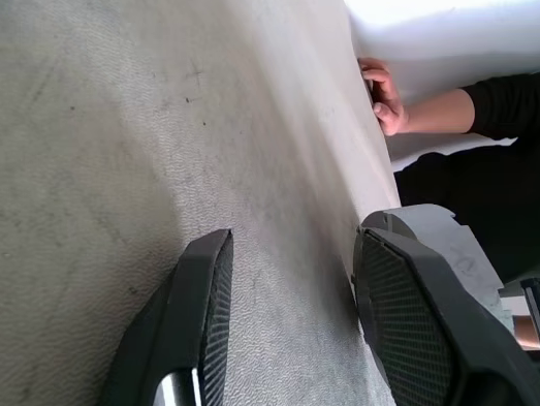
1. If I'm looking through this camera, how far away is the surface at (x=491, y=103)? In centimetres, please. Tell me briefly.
It's roughly 77.5 centimetres from the lens.
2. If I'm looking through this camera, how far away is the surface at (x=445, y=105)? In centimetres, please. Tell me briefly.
It's roughly 77.9 centimetres from the lens.
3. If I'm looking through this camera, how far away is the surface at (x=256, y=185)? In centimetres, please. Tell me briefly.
It's roughly 14.4 centimetres from the lens.
